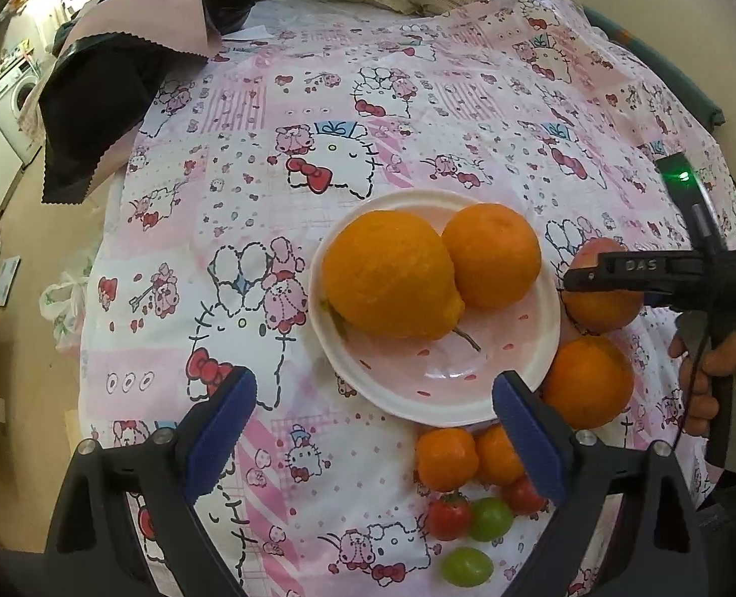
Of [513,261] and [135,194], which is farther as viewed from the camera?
[135,194]

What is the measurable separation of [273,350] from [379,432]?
0.303 ft

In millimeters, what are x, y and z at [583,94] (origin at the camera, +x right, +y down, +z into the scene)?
(461, -432, 431)

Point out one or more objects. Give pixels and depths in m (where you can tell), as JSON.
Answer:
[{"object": "washing machine", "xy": [14, 91]}, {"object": "white-and-pink plate", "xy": [471, 397], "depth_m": 0.199}, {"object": "orange", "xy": [590, 382], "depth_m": 0.167}, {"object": "pink cartoon-print cloth", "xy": [220, 216], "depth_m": 0.255}]

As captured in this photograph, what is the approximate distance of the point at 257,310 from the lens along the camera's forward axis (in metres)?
0.22

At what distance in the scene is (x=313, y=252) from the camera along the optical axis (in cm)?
24.9

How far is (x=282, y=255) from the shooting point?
0.24 m

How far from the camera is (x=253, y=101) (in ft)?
1.11

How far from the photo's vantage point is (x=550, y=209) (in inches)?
11.63

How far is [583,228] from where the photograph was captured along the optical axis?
0.28m

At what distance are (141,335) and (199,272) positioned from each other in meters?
0.07

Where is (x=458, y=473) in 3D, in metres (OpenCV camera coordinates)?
(0.055, 0.107, 0.161)

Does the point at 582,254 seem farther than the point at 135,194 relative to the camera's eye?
No

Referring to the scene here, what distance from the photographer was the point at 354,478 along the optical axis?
180 millimetres

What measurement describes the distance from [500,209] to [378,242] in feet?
0.34

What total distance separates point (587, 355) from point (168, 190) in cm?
40.6

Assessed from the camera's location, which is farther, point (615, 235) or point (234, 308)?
point (615, 235)

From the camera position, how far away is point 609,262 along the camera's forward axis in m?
0.16
